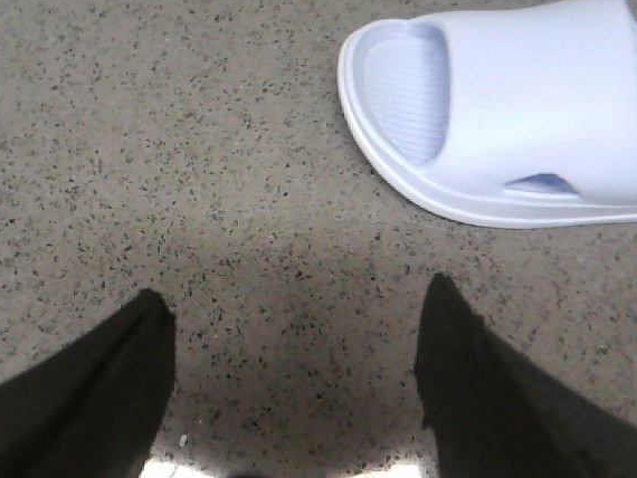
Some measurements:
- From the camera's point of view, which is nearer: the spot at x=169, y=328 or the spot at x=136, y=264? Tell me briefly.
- Going with the spot at x=169, y=328.
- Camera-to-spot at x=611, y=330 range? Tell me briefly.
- Roughly 252 mm.
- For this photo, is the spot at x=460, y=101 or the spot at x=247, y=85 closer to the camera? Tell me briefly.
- The spot at x=460, y=101 is nearer.
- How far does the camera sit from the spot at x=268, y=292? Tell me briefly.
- It's about 245 mm away.
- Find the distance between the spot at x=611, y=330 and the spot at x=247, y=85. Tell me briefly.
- Best guess: 206 mm.
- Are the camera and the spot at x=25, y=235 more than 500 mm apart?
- no
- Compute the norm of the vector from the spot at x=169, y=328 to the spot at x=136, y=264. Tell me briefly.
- Approximately 143 mm.
